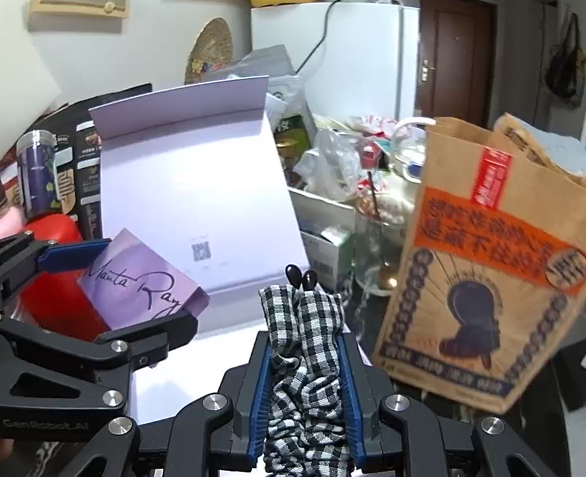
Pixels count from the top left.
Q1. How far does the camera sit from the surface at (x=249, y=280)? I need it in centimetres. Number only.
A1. 33

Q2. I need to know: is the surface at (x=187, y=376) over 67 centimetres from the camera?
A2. Nope.

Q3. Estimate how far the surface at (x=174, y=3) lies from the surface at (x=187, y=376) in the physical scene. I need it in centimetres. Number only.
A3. 82

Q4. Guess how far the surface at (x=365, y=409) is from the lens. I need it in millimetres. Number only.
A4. 70

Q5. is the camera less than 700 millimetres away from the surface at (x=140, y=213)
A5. Yep.

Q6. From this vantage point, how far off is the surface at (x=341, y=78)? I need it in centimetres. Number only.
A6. 85

